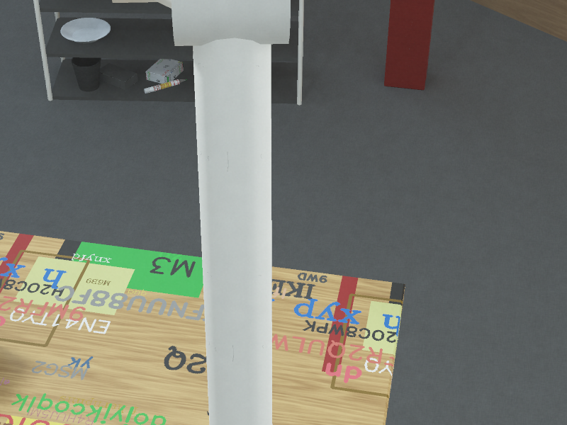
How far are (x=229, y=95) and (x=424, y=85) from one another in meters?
2.670

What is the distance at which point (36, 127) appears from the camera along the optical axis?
2.998m

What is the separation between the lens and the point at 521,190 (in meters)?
2.788

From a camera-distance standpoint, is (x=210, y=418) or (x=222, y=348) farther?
(x=210, y=418)

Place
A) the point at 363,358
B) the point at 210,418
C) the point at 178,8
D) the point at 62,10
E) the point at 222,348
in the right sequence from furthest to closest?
the point at 62,10
the point at 363,358
the point at 210,418
the point at 222,348
the point at 178,8

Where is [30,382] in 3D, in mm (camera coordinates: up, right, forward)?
(-173, -257, 1098)

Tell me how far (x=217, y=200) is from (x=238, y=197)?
0.040 ft

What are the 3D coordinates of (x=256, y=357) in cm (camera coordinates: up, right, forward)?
(-8.6, -1.6, 64.2)

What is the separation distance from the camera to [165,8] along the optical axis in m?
2.937

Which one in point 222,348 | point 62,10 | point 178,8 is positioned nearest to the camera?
point 178,8

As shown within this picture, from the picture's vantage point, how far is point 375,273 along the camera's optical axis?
2528mm

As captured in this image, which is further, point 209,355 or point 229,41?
point 209,355

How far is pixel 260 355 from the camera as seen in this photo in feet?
2.114

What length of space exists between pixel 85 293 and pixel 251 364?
23.42 inches

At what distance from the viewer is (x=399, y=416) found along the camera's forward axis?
2.185 metres

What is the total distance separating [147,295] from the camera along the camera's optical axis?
120.1cm

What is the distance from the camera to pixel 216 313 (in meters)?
0.626

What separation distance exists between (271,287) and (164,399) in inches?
19.10

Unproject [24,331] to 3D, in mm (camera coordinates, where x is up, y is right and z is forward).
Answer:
(-128, -278, 1154)

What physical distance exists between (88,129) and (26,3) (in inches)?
31.80

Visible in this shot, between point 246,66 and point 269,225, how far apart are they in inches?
4.11

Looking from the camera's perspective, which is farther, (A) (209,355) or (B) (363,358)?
(B) (363,358)

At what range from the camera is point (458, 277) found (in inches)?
99.25
